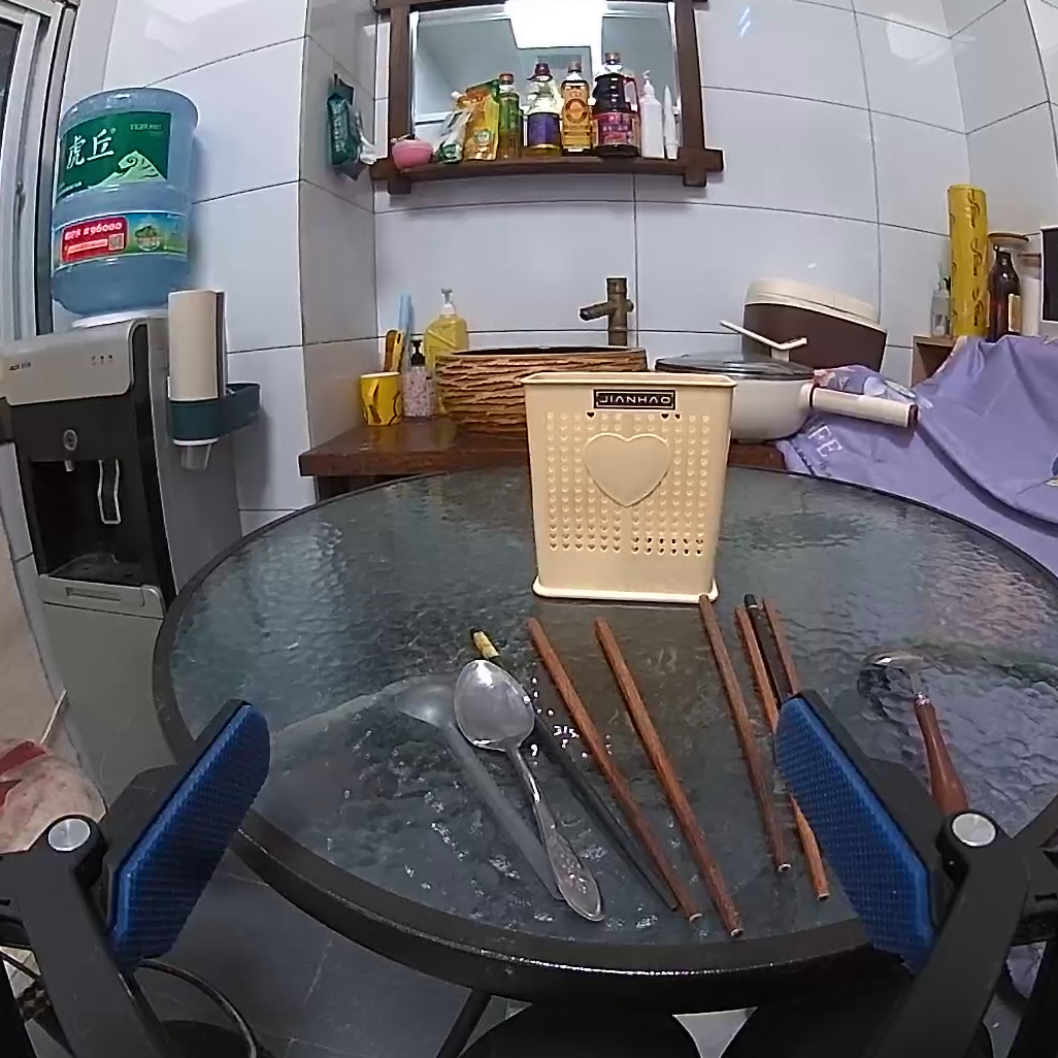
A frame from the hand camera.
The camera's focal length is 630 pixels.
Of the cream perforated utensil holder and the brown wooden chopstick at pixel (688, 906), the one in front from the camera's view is the brown wooden chopstick.
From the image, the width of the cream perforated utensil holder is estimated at 131 mm.
